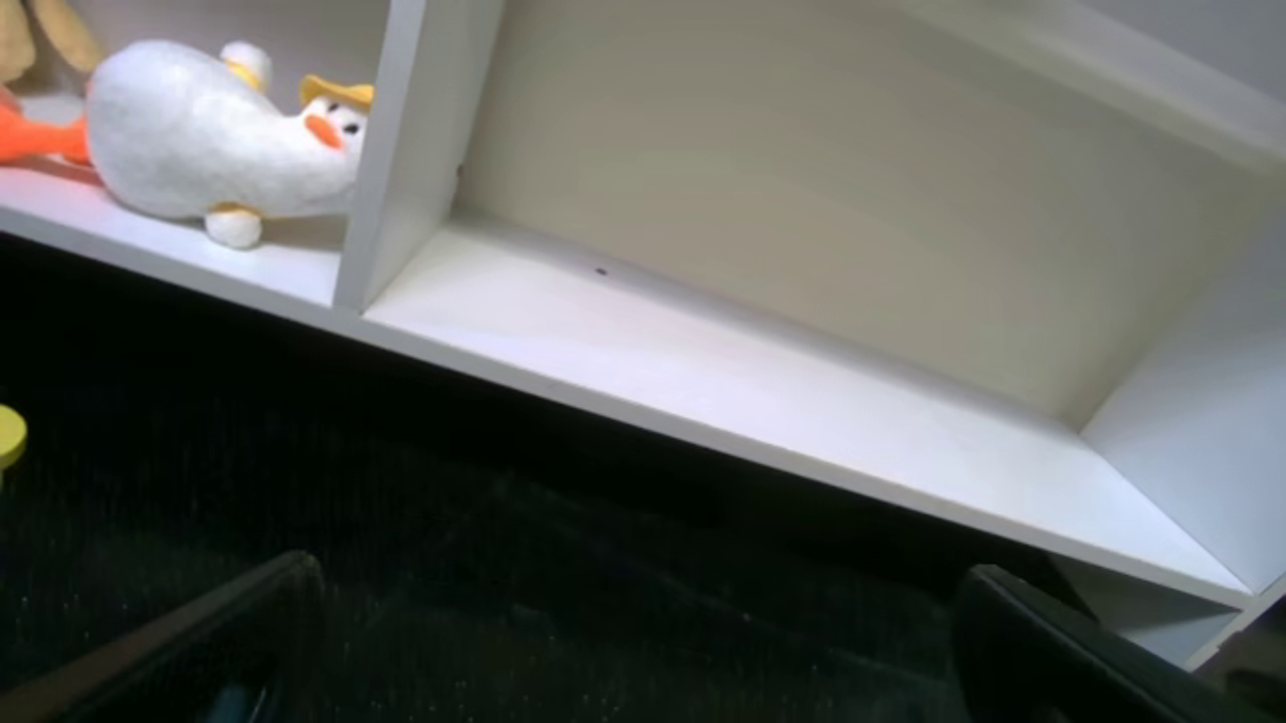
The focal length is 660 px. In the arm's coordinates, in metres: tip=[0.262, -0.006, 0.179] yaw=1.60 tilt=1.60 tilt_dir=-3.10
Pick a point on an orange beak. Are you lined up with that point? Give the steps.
Orange beak: pixel (314, 121)
Going straight down, the gripper lands: below the picture
Error right in the picture: about -0.162 m
Error up in the picture: about 0.249 m
Picture right, in the arm's axes = (cos(yaw), sin(yaw)) = (cos(1.60), sin(1.60)) = (-0.029, 1.000)
Picture up, in the arm's axes = (-sin(yaw), cos(yaw)) = (-1.000, -0.029)
Move = error right * picture right + error up * picture up = -0.162 * (-0.029, 1.000) + 0.249 * (-1.000, -0.029) = (-0.244, -0.169) m
Target = tip + move = (0.262, -0.006) + (-0.244, -0.169) = (0.018, -0.175) m
Length of the move = sqrt((-0.244)^2 + (-0.169)^2) = 0.297 m
Lined up (within 0.02 m)? 0.297 >= 0.02, so no
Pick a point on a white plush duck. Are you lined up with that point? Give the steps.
White plush duck: pixel (197, 151)
Going straight down, the gripper lands: below the picture
Error right in the picture: about -0.200 m
Error up in the picture: about 0.225 m
Picture right, in the arm's axes = (cos(yaw), sin(yaw)) = (cos(1.60), sin(1.60)) = (-0.029, 1.000)
Picture up, in the arm's axes = (-sin(yaw), cos(yaw)) = (-1.000, -0.029)
Move = error right * picture right + error up * picture up = -0.200 * (-0.029, 1.000) + 0.225 * (-1.000, -0.029) = (-0.219, -0.207) m
Target = tip + move = (0.262, -0.006) + (-0.219, -0.207) = (0.043, -0.213) m
Length of the move = sqrt((-0.219)^2 + (-0.207)^2) = 0.301 m
Lined up (within 0.02 m)? 0.301 >= 0.02, so no
